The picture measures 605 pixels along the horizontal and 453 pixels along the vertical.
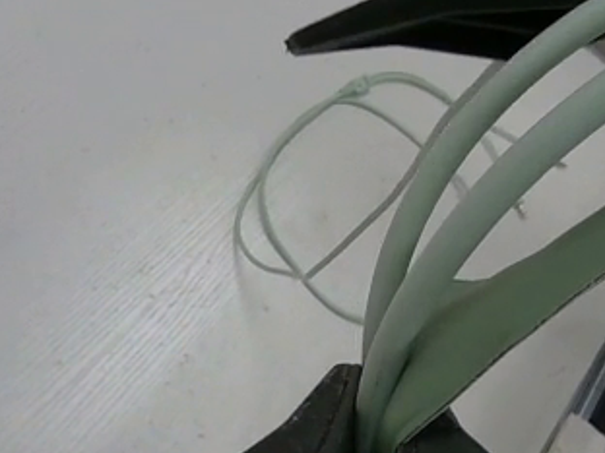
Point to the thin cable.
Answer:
(249, 213)

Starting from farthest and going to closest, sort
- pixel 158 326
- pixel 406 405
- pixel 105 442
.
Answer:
1. pixel 158 326
2. pixel 105 442
3. pixel 406 405

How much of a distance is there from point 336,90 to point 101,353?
0.295 m

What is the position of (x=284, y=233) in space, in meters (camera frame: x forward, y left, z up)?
(0.605, 0.013, -0.006)

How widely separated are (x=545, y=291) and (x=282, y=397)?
0.461m

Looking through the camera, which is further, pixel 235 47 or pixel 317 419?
pixel 235 47

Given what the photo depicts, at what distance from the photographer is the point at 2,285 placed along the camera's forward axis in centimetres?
54.6

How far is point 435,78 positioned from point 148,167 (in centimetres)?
27.1

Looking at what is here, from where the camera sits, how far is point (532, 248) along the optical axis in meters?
0.645

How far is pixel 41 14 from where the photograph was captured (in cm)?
64.1

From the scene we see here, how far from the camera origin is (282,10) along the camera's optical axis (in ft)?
2.279

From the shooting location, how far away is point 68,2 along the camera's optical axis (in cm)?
65.1

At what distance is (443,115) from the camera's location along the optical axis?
0.672 meters

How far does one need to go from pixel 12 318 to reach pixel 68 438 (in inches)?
3.55

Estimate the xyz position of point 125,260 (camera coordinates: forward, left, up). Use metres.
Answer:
(0.570, 0.125, -0.026)

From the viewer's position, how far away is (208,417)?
1.750ft

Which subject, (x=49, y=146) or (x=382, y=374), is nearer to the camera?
(x=382, y=374)

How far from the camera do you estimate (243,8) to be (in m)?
0.686
